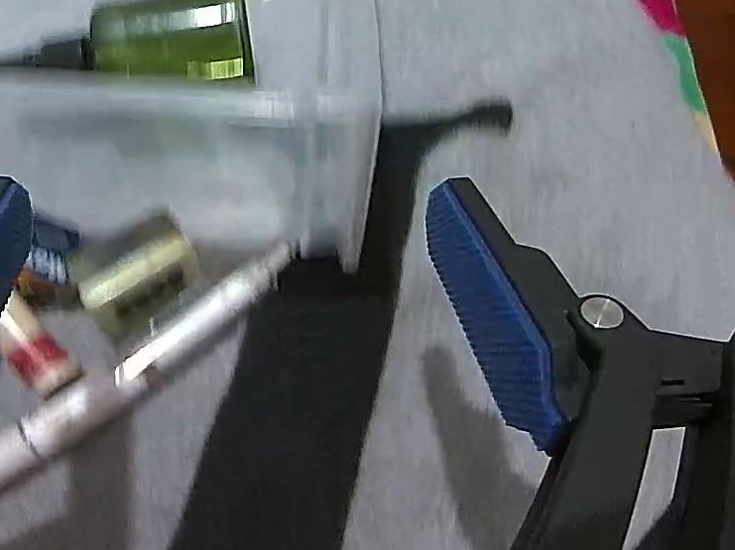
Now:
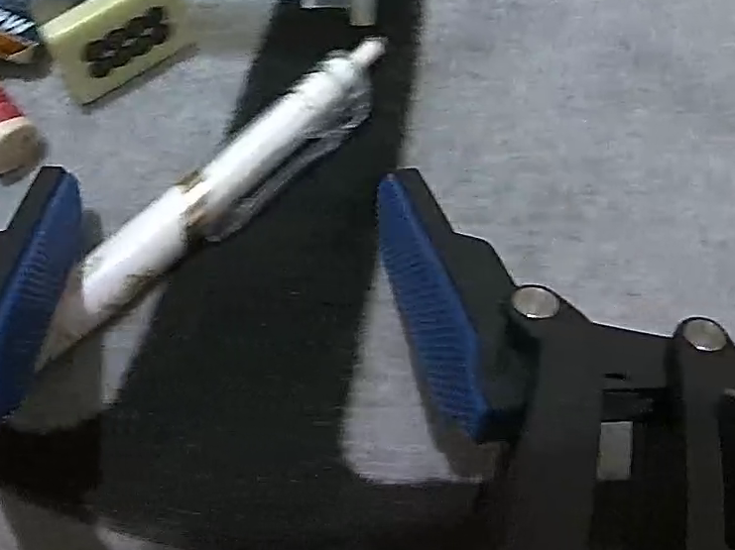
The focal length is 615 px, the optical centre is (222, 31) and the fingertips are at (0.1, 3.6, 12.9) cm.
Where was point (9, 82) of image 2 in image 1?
[48, 315]
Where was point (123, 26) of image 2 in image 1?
[148, 290]
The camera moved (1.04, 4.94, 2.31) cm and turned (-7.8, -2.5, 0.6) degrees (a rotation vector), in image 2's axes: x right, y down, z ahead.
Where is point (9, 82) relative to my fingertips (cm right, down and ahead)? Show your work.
Match in image 1: (48, 315)
Lens distortion: too large to triangulate
Depth by eye ≈ 15.6 cm
Right of the camera ≈ -5.7 cm
Down from the camera ≈ 1.4 cm
Offset = (right, down, depth) - fingertips = (-5.7, 1.4, 15.6) - (0.1, 3.6, 12.9) = (-5.8, -2.2, 2.7) cm
Between the fingers? no
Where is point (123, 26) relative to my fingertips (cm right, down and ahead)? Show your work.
Match in image 1: (148, 290)
Lens distortion: too large to triangulate
Depth by eye ≈ 14.1 cm
Right of the camera = (x - centre x) · depth / focal length = (123 - 222) · 14.1 / 615 = -2.3 cm
Down from the camera = (y - centre y) · depth / focal length = (26 - 31) · 14.1 / 615 = -0.1 cm
Offset = (right, down, depth) - fingertips = (-2.3, -0.1, 14.1) - (0.1, 3.6, 12.9) = (-2.4, -3.7, 1.2) cm
Between the fingers? no
